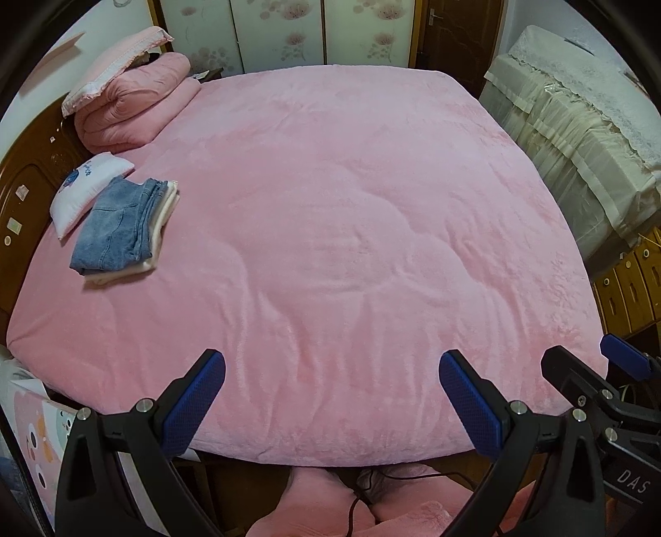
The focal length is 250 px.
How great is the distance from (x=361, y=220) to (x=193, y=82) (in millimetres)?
1545

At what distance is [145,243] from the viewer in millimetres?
437

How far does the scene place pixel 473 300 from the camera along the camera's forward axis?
34.0 centimetres

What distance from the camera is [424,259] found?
1.260 ft

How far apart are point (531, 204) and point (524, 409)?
0.559 metres

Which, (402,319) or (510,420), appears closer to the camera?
(510,420)

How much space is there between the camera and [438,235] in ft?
1.318

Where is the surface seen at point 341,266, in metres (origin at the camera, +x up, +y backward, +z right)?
(0.023, -0.401, 0.019)

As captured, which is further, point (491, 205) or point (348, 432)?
point (491, 205)

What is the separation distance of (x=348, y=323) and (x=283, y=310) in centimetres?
9.7

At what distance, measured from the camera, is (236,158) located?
67.1cm

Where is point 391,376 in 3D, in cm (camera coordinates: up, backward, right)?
(-12.6, -31.3, 8.0)

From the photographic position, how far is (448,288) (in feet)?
1.165

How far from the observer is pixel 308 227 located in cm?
44.7

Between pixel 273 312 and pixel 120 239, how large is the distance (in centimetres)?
41.3

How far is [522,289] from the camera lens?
0.331 m

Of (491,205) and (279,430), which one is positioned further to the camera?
(491,205)

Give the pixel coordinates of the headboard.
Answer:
(24, 198)
